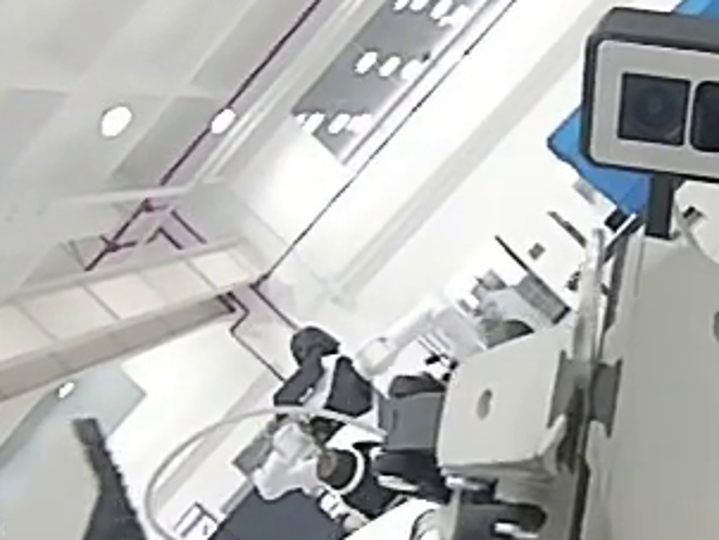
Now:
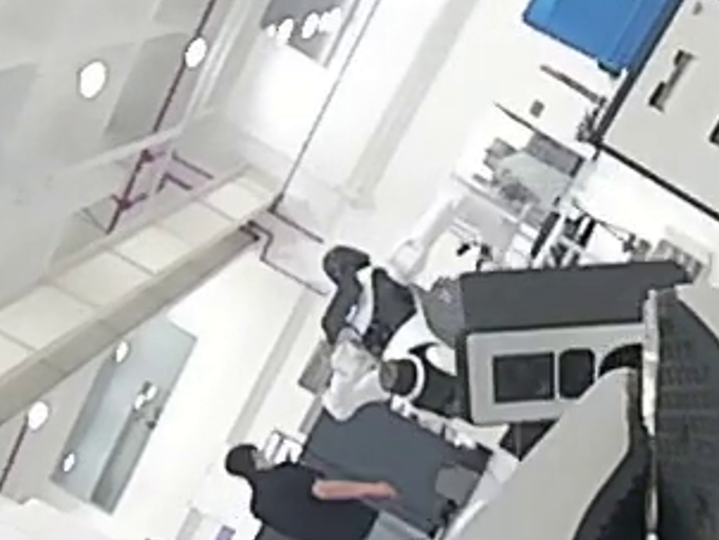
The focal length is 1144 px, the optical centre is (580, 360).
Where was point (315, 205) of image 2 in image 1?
[298, 292]
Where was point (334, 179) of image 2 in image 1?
[323, 271]
